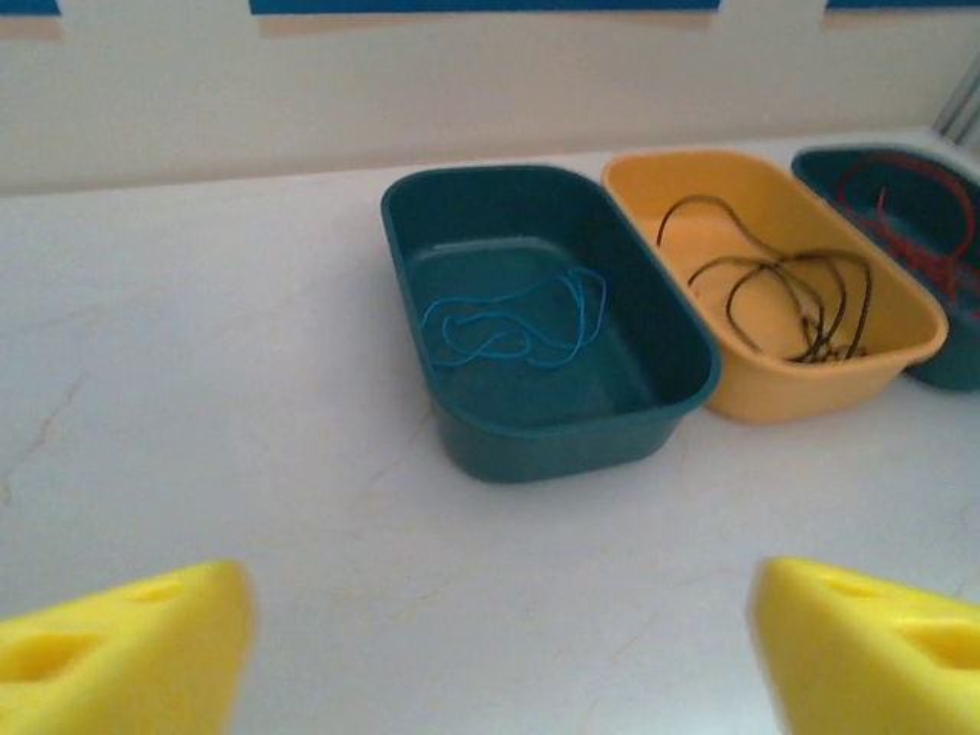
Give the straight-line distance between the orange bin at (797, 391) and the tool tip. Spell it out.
thirty-one centimetres

